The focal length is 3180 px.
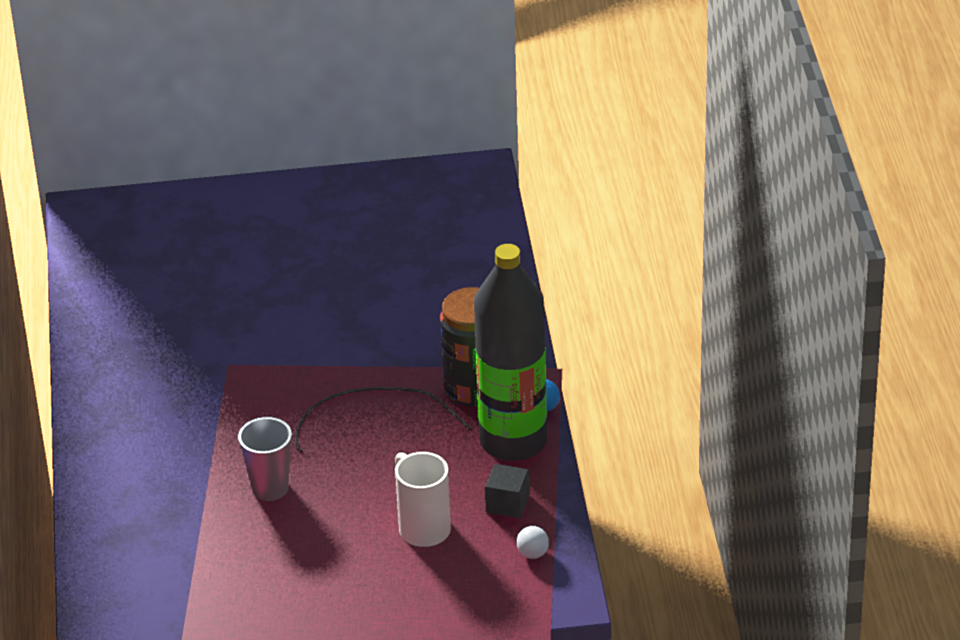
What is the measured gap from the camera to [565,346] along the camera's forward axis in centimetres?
532.7

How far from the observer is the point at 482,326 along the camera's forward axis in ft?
13.00

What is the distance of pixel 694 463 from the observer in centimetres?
509.9

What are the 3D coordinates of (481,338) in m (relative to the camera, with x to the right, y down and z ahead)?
(0.002, 0.023, 3.979)

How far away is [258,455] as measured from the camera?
13.069 feet

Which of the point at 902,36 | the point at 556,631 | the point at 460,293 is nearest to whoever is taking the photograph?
the point at 556,631

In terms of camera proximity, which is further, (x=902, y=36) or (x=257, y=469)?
(x=902, y=36)

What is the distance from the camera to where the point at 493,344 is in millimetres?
3968

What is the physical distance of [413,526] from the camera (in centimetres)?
395.5

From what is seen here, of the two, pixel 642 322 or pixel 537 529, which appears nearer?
pixel 537 529

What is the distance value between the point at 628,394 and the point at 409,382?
1074mm

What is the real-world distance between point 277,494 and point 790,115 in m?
0.81

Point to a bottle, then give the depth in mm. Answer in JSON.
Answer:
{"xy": [510, 360], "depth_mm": 3978}

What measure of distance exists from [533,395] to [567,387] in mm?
1221

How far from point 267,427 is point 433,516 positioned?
0.834 ft

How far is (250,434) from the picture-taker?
4030 mm

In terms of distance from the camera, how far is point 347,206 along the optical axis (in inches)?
177.32

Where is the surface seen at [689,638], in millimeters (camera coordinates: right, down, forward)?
(316, 481, 4804)
